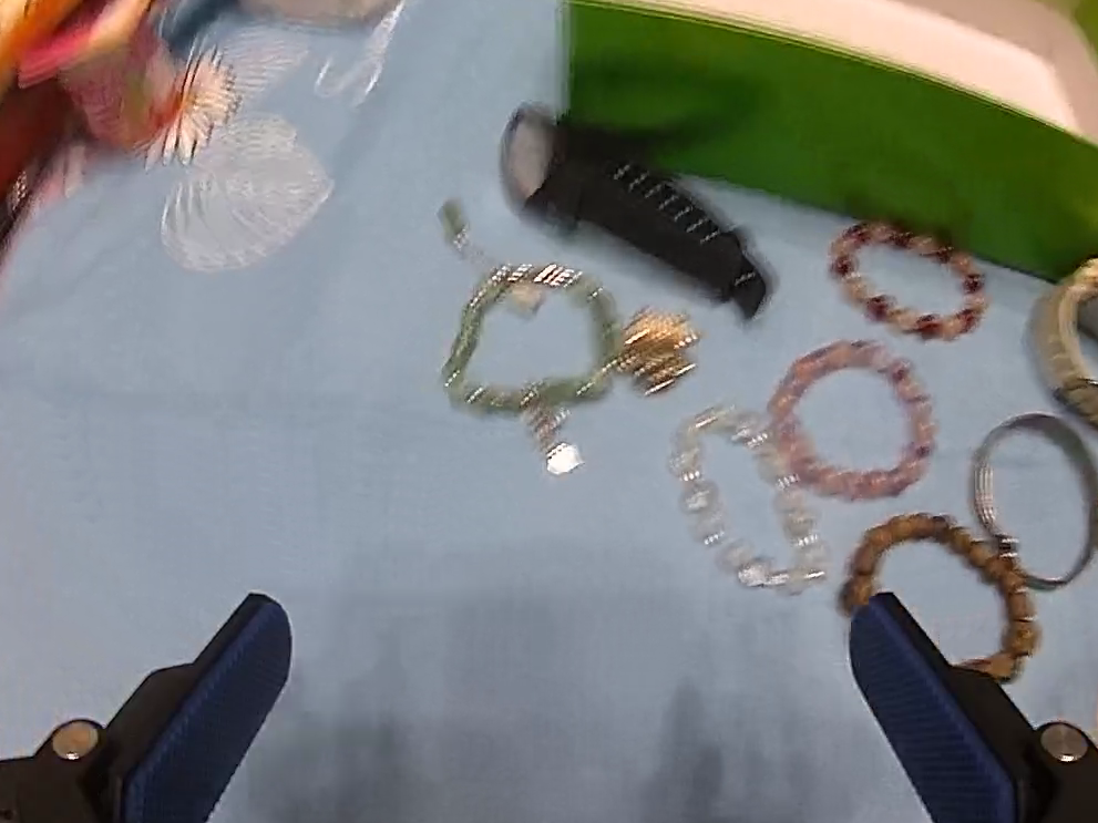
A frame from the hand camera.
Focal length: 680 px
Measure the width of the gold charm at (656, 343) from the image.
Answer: Somewhere near 24 millimetres.
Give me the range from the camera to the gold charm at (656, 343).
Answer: The depth is 203 millimetres.
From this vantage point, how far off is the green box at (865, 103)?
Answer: Maybe 192 millimetres.
